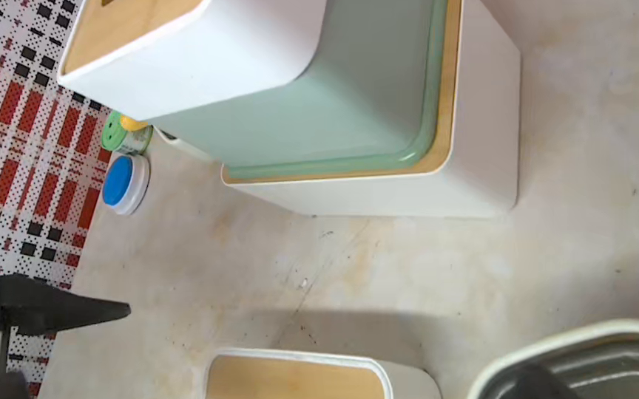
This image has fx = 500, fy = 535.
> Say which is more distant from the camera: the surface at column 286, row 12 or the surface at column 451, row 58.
the surface at column 451, row 58
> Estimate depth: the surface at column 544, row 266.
roughly 33.7 cm
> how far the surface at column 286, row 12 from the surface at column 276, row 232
roughly 30.8 cm
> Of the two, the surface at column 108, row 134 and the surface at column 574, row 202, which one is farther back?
the surface at column 108, row 134
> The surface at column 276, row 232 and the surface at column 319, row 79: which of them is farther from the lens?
the surface at column 276, row 232
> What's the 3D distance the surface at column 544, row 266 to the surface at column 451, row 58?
roughly 13.5 cm
